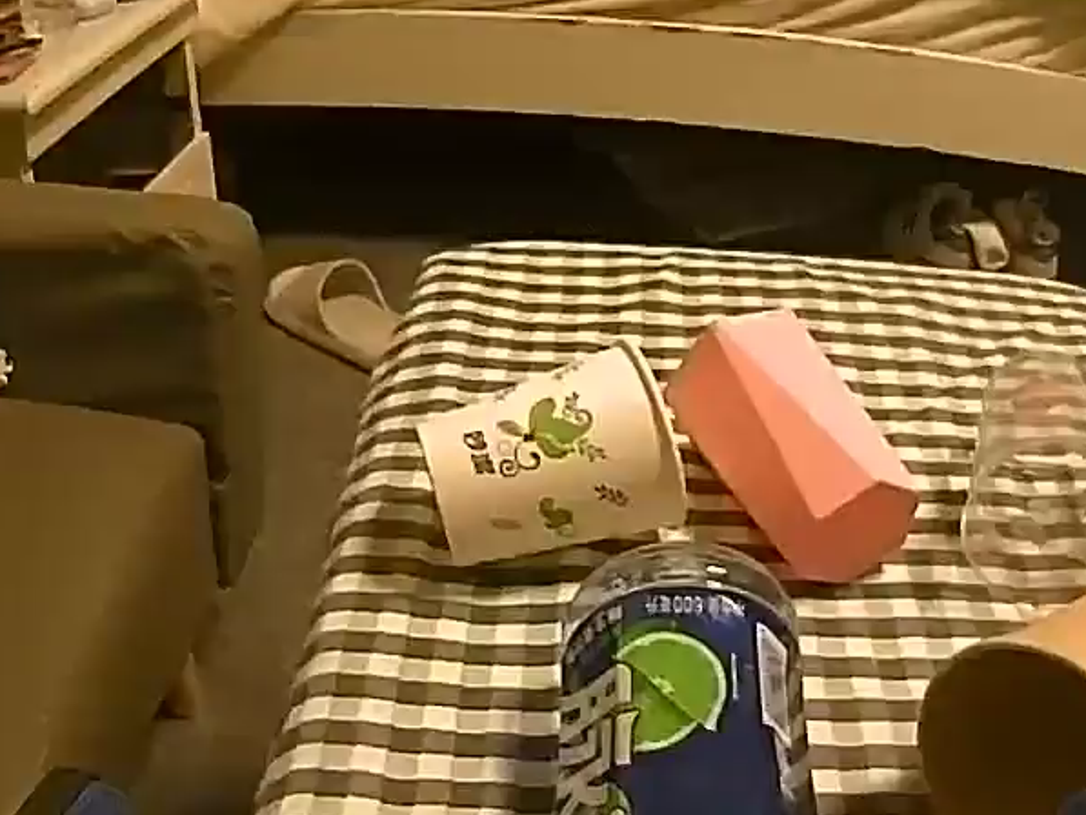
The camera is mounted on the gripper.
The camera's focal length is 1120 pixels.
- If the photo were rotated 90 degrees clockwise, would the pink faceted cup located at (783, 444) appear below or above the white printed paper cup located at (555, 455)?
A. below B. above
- A.
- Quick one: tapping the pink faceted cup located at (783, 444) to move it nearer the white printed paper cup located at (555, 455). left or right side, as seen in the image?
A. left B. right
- B.
